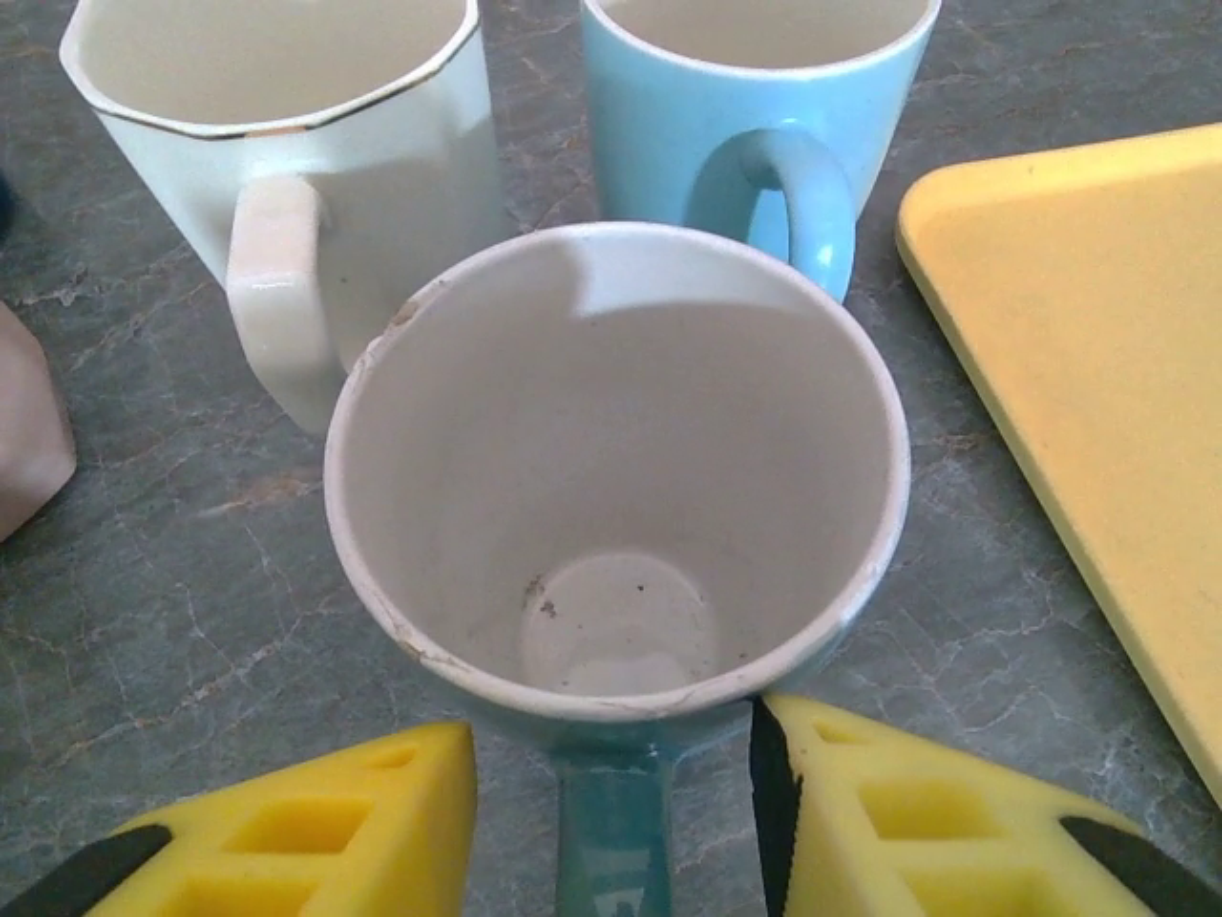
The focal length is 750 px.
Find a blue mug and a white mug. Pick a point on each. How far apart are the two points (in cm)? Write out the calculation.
Blue mug: at (745, 119), depth ≈ 15.7 cm
White mug: at (312, 138), depth ≈ 13.3 cm
Gap across the image ≈ 8.3 cm
Depth gap = 15.7 − 13.3 = 2.4 cm
Straight-line distance = √(gap across the image² + depth gap²) = √(8.3² + 2.4²) = 8.6 cm
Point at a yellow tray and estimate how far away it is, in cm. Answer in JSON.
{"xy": [1066, 266], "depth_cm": 25.7}
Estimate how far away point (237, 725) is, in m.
0.186
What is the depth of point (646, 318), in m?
0.137
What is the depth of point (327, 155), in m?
0.137
